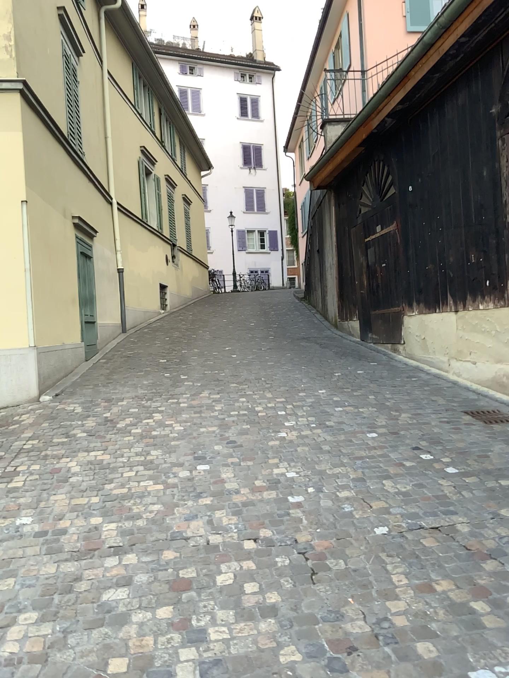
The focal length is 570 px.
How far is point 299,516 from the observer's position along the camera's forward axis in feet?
11.0

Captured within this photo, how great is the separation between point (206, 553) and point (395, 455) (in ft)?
6.32

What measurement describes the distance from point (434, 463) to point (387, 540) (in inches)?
49.3

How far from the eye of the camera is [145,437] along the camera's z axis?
4.98m

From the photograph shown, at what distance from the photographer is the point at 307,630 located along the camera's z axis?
2287 millimetres

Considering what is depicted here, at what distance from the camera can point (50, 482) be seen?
13.0 feet

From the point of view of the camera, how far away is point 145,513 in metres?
3.43

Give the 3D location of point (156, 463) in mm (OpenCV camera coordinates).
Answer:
(-756, 966, 4316)

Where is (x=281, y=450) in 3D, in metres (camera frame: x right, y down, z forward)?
(0.21, 0.92, 4.57)

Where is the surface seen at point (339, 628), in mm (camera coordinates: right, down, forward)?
(341, 1183, 2301)

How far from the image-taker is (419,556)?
2840 millimetres

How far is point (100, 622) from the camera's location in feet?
7.82

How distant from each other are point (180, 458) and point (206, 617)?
2088 millimetres

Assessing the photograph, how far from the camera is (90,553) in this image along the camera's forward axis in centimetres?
297

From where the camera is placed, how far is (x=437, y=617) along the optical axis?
235 cm
